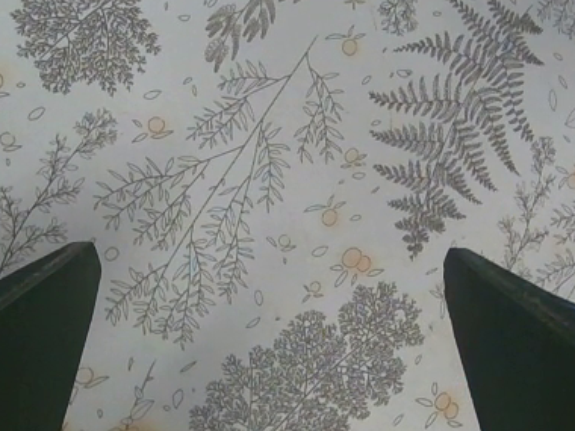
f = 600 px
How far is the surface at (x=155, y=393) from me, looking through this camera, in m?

The camera is 0.275 m from the surface at (x=155, y=393).

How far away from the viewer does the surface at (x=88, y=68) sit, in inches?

10.3 in from the camera.

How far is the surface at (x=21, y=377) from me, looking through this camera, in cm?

Maybe 10.8 cm.

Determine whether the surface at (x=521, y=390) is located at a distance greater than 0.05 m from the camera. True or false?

True

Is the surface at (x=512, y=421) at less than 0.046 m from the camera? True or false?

False

